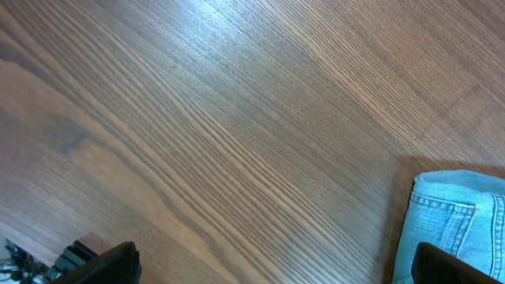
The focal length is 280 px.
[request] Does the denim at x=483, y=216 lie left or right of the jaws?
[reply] Pretty sure it's right.
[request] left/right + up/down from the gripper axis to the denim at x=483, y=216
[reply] The gripper should go 21.1 centimetres right and 10.8 centimetres down.
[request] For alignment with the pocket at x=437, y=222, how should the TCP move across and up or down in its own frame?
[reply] Move 16.9 centimetres right and 12.2 centimetres down.
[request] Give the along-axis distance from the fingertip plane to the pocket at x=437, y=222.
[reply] The pocket at x=437, y=222 is 16.6 centimetres ahead.
